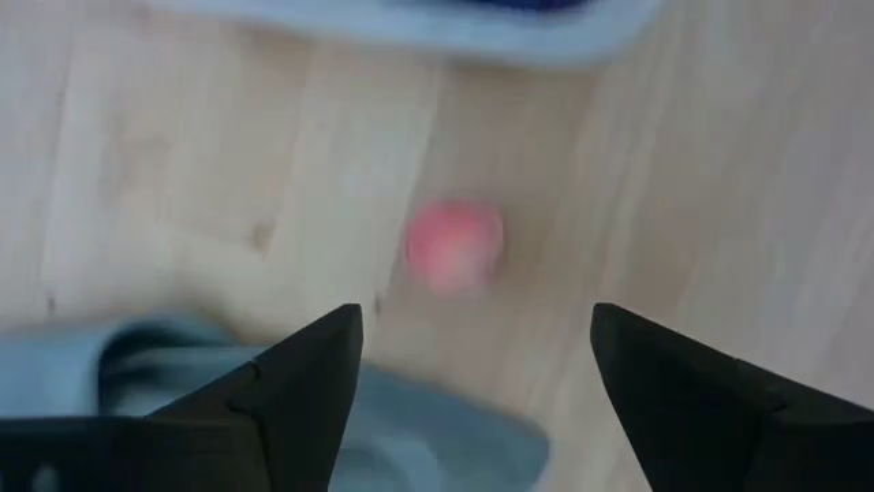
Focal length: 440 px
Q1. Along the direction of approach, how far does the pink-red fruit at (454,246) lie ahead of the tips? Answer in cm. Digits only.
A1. 3

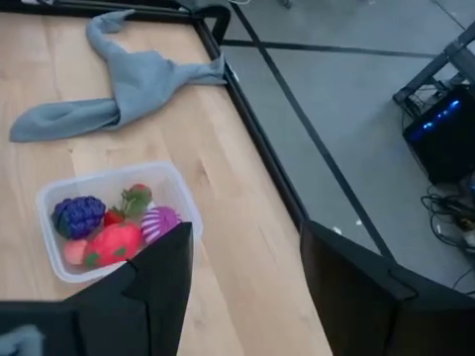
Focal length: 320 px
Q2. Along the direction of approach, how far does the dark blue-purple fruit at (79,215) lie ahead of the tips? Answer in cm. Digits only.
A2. 23

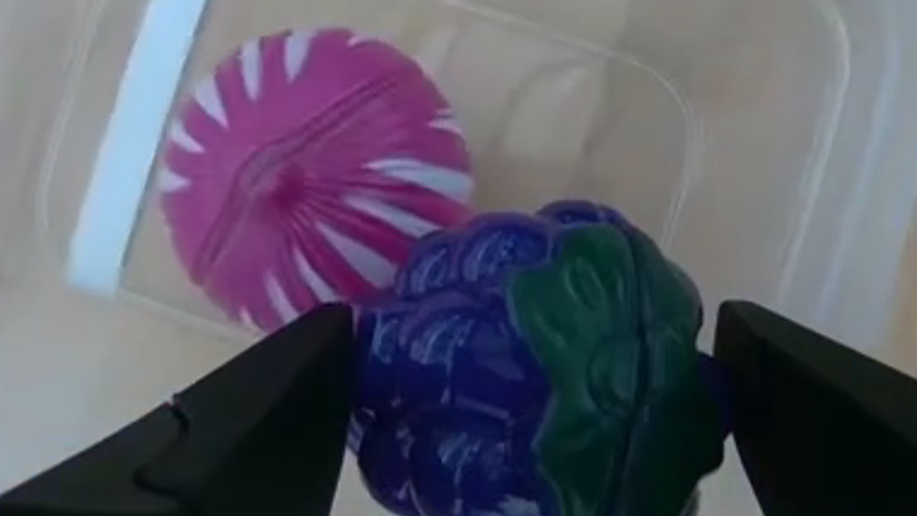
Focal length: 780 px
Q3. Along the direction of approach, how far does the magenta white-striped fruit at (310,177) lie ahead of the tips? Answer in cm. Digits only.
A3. 3

